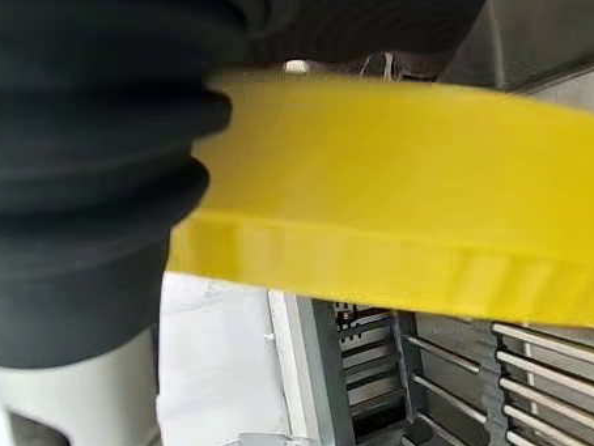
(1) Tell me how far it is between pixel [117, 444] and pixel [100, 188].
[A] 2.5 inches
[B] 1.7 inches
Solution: B
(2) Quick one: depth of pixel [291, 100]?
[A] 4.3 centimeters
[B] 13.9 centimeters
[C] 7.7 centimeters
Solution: C
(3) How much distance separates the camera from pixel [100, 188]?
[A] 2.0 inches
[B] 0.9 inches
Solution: A
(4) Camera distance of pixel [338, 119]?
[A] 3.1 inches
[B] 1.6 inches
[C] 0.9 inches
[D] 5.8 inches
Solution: A
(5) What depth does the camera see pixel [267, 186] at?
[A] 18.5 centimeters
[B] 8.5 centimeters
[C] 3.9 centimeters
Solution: B
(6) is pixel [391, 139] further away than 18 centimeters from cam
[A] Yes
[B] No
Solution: B
